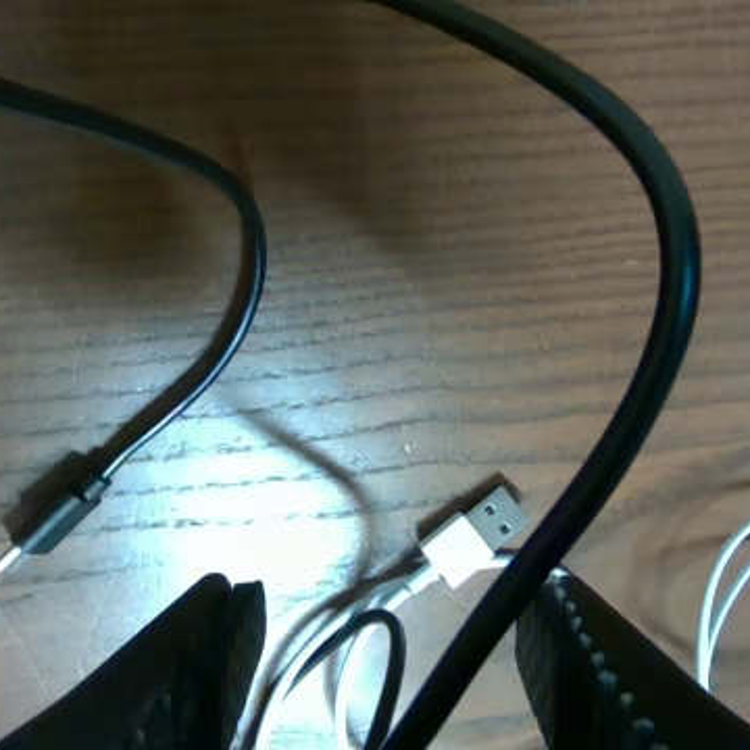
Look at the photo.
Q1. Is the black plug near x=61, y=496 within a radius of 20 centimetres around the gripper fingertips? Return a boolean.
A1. true

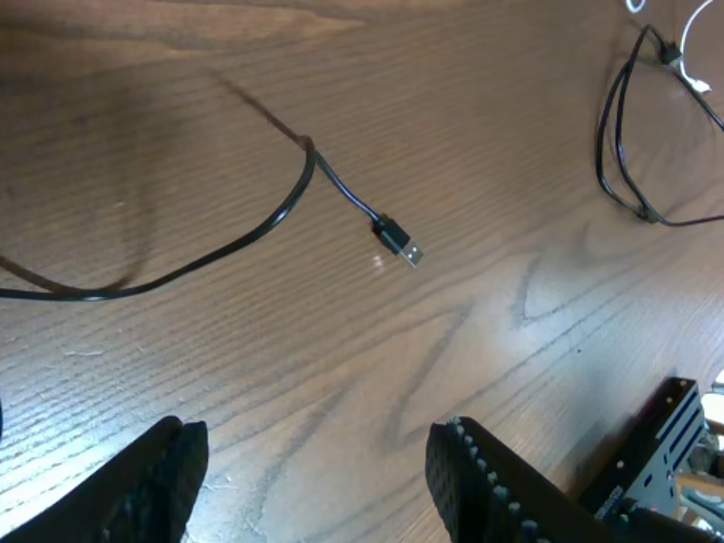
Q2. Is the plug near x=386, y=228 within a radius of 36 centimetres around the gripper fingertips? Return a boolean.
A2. true

